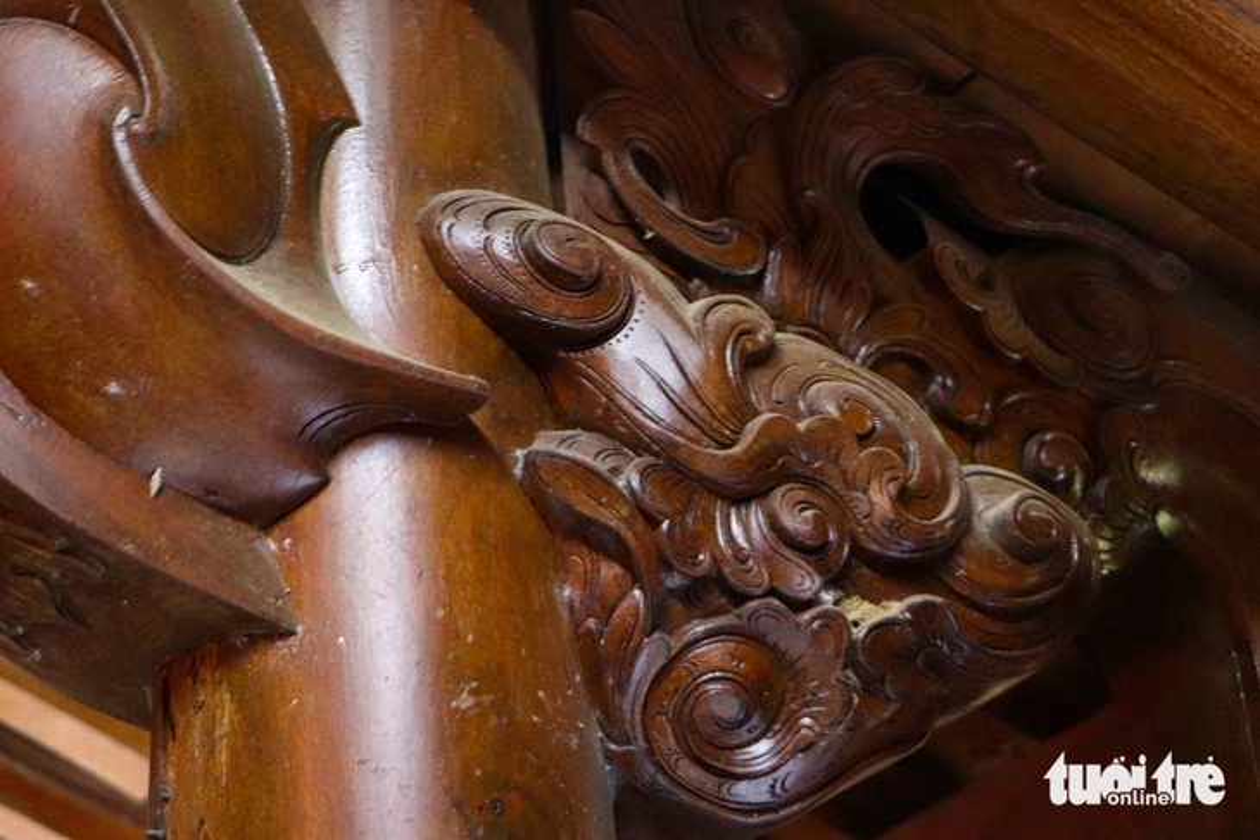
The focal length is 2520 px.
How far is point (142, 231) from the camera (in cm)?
131.2
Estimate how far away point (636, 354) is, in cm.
146.5
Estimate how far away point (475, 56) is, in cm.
155.3
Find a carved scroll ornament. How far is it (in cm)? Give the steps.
Location: (753, 528)
Opposite edges: (432, 207), (950, 714)
Apparent size = √((950 - 432)² + (714 - 207)²) = 725 px
Physical size ≈ 42.0 cm
Depth = focal length × physical size / apparent size = 2520 × 42.0 / 725 = 146.0 cm
